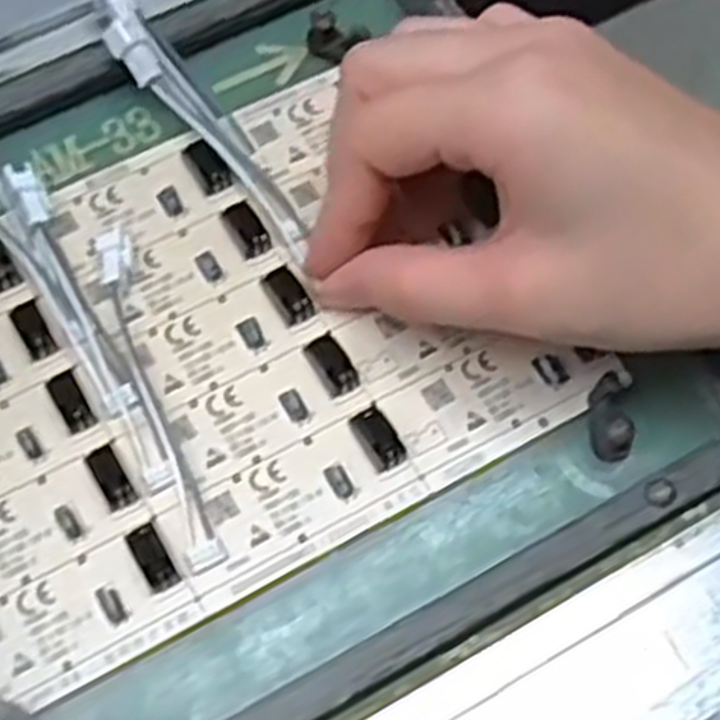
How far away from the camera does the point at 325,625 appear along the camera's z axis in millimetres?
268

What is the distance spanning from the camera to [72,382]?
287 millimetres

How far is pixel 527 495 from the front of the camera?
0.937 ft

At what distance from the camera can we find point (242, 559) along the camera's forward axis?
27.3 centimetres

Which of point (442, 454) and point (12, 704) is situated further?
point (442, 454)

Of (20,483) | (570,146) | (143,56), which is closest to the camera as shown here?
(570,146)

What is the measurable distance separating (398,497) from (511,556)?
0.106ft

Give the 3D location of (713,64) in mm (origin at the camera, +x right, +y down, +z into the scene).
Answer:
(149, -124, 480)

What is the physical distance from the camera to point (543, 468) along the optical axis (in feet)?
0.951

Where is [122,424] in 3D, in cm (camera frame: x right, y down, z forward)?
(-6.2, 1.7, 28.3)

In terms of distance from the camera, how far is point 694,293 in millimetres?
254

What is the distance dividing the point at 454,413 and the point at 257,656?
0.271ft

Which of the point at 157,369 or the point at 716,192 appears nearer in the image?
the point at 716,192

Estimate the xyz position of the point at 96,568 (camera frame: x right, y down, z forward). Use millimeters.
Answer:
(-66, 52, 269)

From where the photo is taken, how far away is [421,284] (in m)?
0.273

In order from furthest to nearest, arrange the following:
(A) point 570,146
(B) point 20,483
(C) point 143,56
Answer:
(C) point 143,56, (B) point 20,483, (A) point 570,146

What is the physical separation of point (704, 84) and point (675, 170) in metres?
0.257

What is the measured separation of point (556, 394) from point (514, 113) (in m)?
0.085

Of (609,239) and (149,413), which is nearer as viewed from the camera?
(609,239)

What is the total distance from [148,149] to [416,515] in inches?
5.29

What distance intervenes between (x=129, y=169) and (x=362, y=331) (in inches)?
3.34

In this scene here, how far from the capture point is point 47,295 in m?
0.296

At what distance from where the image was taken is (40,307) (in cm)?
29.5
